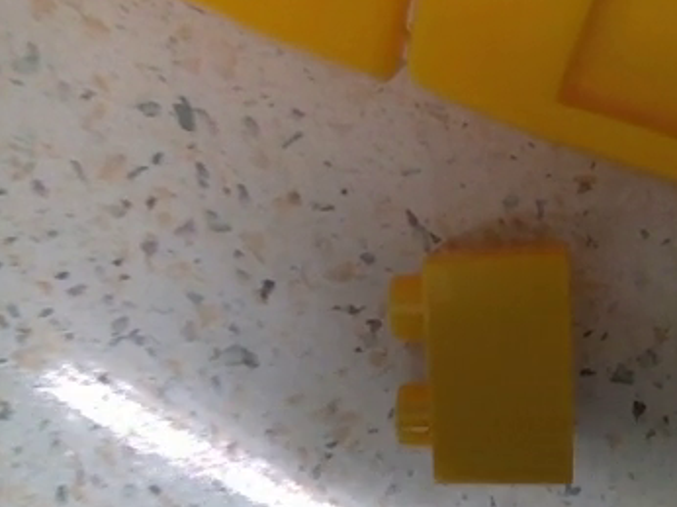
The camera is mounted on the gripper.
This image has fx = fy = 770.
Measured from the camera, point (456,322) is 10.0 cm away.
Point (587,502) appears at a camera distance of 11.4 cm.
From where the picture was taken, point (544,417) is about 9.8 cm away.
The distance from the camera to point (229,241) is 12.2 cm.
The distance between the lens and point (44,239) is 12.9 cm.
